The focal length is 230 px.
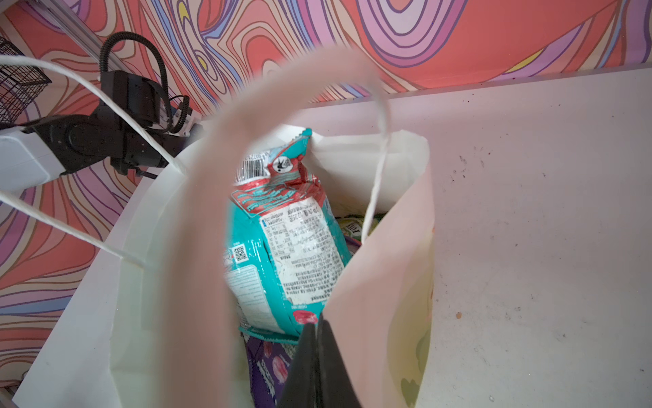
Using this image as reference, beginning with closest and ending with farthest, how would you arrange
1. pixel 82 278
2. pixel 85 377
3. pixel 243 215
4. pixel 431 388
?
pixel 243 215 < pixel 431 388 < pixel 85 377 < pixel 82 278

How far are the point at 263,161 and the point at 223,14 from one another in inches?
19.62

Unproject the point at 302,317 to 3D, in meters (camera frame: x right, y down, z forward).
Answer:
(-0.009, 0.079, 0.171)

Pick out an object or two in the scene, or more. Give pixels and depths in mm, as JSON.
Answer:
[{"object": "teal snack", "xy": [289, 247], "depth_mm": 168}]

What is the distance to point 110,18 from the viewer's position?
54.6cm

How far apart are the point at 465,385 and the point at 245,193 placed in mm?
312

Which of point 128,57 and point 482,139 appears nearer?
point 482,139

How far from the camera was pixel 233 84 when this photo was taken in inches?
24.33

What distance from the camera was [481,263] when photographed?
0.307 m

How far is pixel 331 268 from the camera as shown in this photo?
0.541 ft

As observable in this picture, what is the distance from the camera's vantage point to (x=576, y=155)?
1.086 feet

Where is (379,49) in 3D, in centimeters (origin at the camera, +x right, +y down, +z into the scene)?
(13.1, -29.1, 46.2)

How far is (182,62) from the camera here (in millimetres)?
599

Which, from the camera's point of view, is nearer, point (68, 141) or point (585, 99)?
point (68, 141)

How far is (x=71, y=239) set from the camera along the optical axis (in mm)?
584

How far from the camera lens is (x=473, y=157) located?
37.9cm

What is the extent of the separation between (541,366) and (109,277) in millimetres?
774

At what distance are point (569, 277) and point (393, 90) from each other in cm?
42.6
